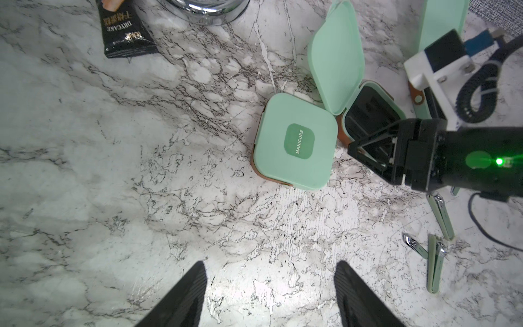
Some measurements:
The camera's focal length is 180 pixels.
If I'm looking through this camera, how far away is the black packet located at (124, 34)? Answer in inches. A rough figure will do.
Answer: 8 in.
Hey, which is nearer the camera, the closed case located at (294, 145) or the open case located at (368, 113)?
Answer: The closed case.
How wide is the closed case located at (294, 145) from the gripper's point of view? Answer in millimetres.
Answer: 104 mm.
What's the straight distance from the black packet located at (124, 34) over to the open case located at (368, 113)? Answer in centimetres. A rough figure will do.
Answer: 32 cm.
